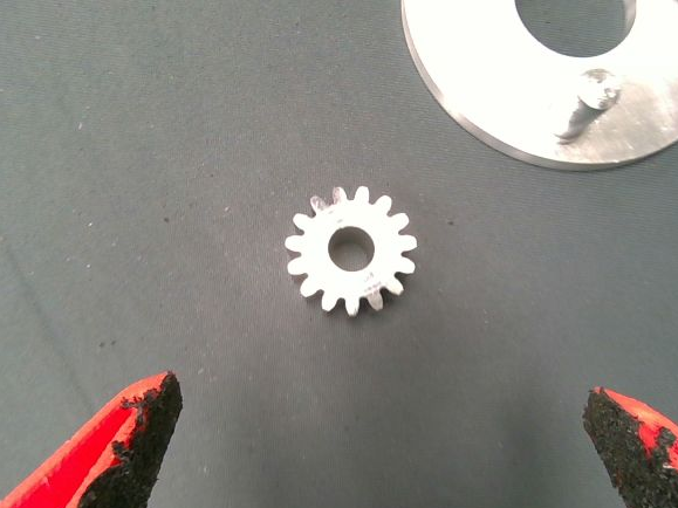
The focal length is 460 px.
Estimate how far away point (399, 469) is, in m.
0.162
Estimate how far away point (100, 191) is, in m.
0.168
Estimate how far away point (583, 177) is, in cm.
17.7
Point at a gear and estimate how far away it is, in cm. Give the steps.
Pixel: (362, 217)
Opposite edges: (349, 198), (354, 315)
Span in the image = √((354 - 349)² + (315 - 198)²) = 117 px
Actual span ≈ 3.8 cm
Distance from the camera = focal length · actual span / span in the image = 460 · 3.8 / 117 = 14.9 cm
